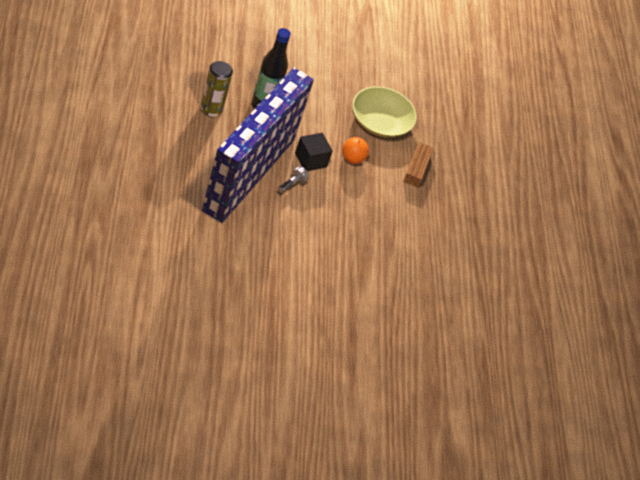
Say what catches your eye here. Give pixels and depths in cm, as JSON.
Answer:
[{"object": "bolt", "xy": [296, 178], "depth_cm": 282.6}, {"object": "bottle", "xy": [272, 67], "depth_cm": 284.8}]

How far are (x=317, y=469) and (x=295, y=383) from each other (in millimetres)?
190

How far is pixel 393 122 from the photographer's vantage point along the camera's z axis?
9.957 feet

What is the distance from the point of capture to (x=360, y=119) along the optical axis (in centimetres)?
300.6

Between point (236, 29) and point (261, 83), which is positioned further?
point (236, 29)

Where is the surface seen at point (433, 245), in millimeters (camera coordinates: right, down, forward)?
(252, 12, 2835)

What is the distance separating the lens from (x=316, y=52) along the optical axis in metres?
3.126

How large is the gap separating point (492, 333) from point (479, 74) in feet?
2.594

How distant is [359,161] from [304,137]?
14.0cm

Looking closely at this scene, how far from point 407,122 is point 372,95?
0.355 feet

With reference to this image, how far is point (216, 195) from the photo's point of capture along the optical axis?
268.1 centimetres

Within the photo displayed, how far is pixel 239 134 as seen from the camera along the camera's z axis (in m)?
2.623

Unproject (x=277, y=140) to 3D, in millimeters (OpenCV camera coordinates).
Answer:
(-92, -216, 2775)

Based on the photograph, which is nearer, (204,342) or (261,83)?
(204,342)

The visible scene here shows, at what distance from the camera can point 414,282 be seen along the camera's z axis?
2.758 metres

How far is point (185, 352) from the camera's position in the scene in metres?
2.516

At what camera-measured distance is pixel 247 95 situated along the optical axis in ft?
9.787

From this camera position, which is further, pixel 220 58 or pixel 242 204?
pixel 220 58
